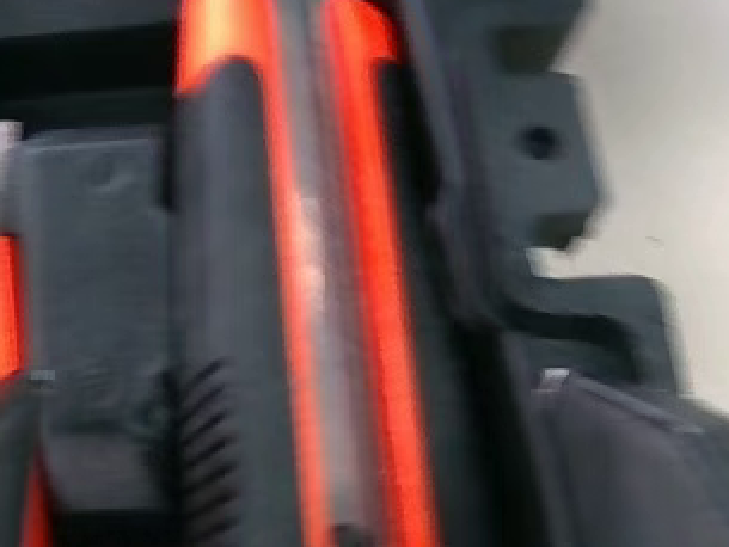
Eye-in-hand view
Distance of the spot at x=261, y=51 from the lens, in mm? 121
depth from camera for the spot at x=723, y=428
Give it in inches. 3.3
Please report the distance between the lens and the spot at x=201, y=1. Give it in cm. 12.8
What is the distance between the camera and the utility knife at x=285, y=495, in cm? 9.4
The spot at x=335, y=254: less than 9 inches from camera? Yes
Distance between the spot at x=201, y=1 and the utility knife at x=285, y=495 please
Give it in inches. 2.7
